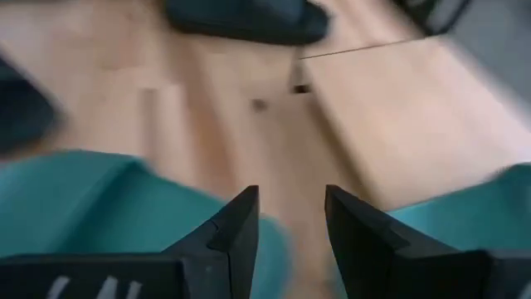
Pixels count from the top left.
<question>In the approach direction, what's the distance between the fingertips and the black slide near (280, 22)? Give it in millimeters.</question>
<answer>314 millimeters</answer>
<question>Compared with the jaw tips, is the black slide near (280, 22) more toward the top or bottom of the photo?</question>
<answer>top</answer>
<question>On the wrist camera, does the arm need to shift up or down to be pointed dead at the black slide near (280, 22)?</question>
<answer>up</answer>
